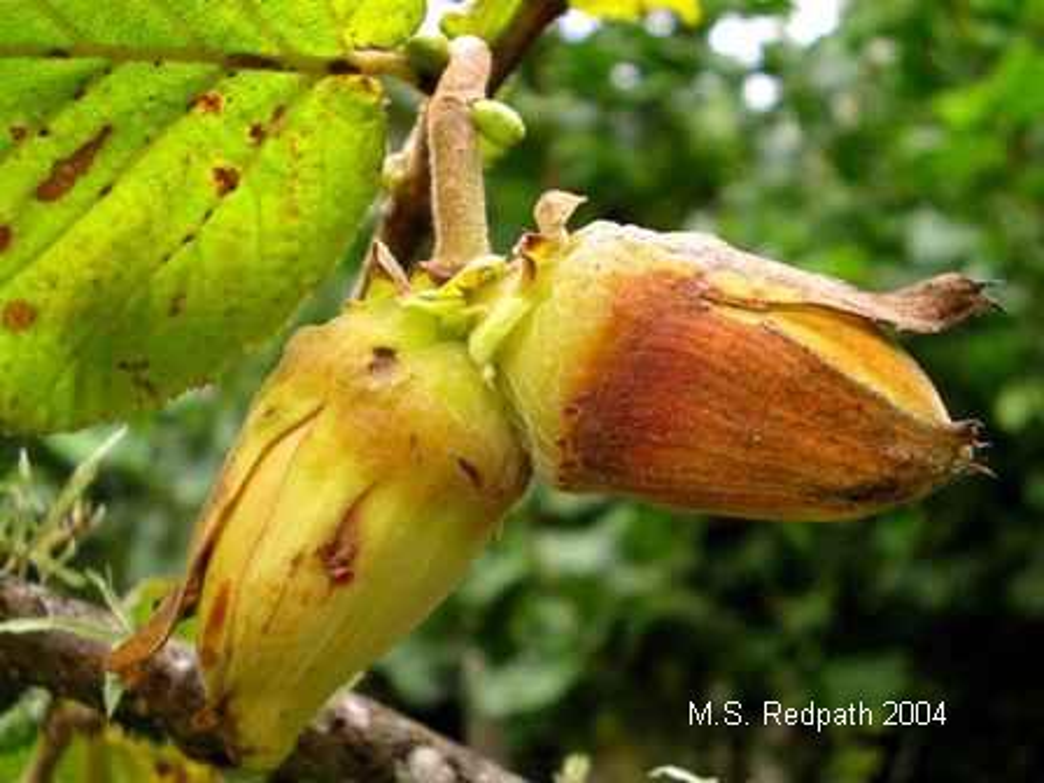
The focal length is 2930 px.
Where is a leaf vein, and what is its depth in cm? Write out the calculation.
Position in the image: (161, 264)
Opposite edges: (47, 394), (313, 82)
Apparent size = √((313 − 47)² + (394 − 82)²) = 410 px
Physical size ≈ 2.8 cm
Distance = focal length × physical size / apparent size = 2930 × 2.8 / 410 = 20.0 cm
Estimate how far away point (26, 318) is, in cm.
20.0
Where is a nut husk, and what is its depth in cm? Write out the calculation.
Position in the image: (725, 376)
Opposite edges: (516, 329), (977, 432)
Apparent size = √((977 − 516)² + (432 − 329)²) = 472 px
Physical size ≈ 2.9 cm
Distance = focal length × physical size / apparent size = 2930 × 2.9 / 472 = 18.0 cm
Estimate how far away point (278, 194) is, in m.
0.203
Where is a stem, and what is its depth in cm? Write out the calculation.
Position in the image: (457, 159)
Opposite edges: (450, 276), (462, 38)
Apparent size = √((462 − 450)² + (276 − 38)²) = 238 px
Physical size ≈ 1.6 cm
Distance = focal length × physical size / apparent size = 2930 × 1.6 / 238 = 19.7 cm
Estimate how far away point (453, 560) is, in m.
0.182
